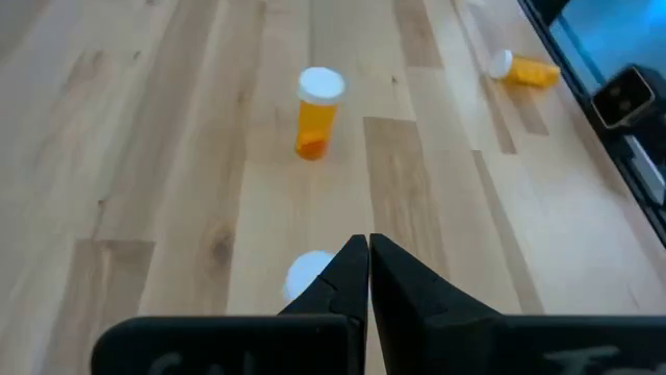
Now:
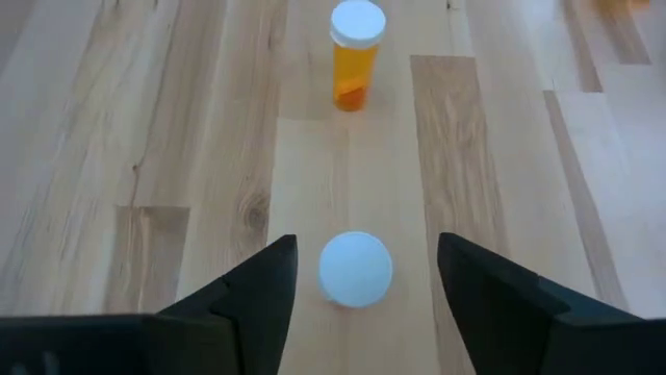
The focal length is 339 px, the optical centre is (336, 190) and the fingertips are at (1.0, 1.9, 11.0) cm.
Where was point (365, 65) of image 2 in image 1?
[326, 120]
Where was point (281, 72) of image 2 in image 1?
[249, 122]
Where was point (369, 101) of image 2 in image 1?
[328, 152]
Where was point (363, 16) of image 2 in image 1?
[326, 78]
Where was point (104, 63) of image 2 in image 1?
[77, 106]
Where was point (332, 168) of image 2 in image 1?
[294, 207]
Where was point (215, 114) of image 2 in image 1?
[186, 156]
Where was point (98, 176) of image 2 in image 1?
[59, 209]
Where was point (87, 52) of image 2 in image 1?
[61, 98]
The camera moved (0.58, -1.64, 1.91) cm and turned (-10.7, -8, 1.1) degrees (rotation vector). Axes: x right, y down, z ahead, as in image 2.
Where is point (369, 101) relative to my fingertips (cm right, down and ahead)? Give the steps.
In image 1: (328, 152)
Lens distortion: small
With the camera's turn undone = (328, 152) rotated by (10.7, 8, -1.1) degrees = (375, 85)
Parallax in y = 85 - 101 = -16 px
Pixels from centre = 85 - 190 = -105 px
Depth = (focal length * move down - pixels from centre * move ahead) / parallax = (339 * (-1.64) - (-105) * 1.91) / (-16) = (-555.96 - (-200.55)) / (-16) = -355.41 / (-16) = 22.2 cm
Right of the camera = (x - centre x) * depth / focal length = (369 - 336) * 22.2 / 339 = 2.2 cm
Down from the camera = (y - centre y) * depth / focal length = (101 - 190) * 22.2 / 339 = -5.8 cm
From the fingertips = (right, down, depth) - fingertips = (2.2, -5.8, 22.2) - (1.0, 1.9, 11.0) = (1.2, -7.7, 11.2) cm
Would the fingertips close on that exact spot? no
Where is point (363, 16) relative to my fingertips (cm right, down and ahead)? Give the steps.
In image 1: (326, 78)
Lens distortion: small, but the parallax is too slight for a reliable depth
Depth by eye: about 16.3 cm
Right of the camera = (x - centre x) * depth / focal length = (363 - 336) * 16.3 / 339 = 1.3 cm
Down from the camera = (y - centre y) * depth / focal length = (16 - 190) * 16.3 / 339 = -8.4 cm
From the fingertips = (right, down, depth) - fingertips = (1.3, -8.4, 16.3) - (1.0, 1.9, 11.0) = (0.3, -10.3, 5.3) cm
Would the fingertips close on that exact spot? no
